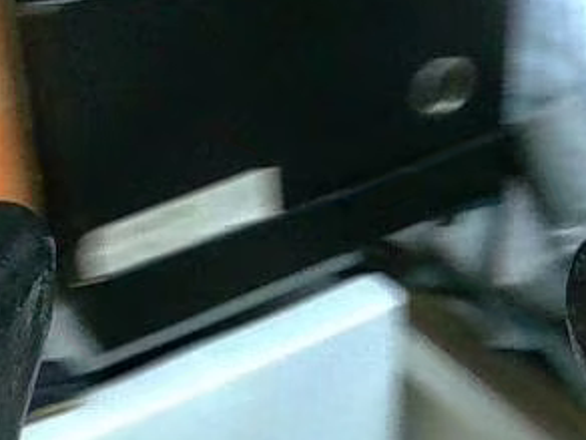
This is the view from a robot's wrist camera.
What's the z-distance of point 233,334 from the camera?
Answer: 344mm.
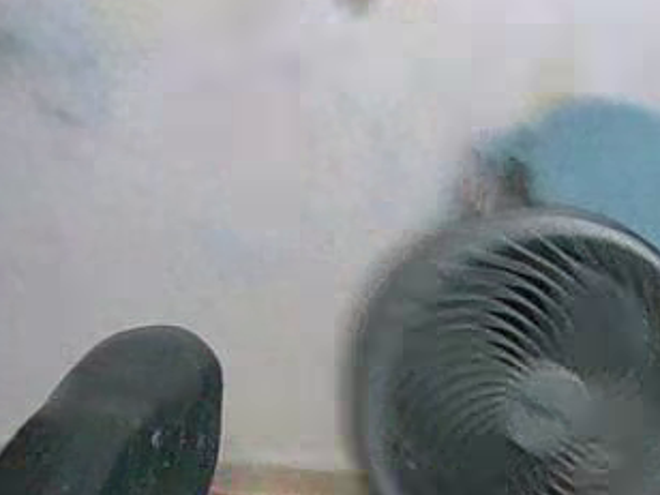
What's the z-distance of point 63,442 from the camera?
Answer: 73mm.
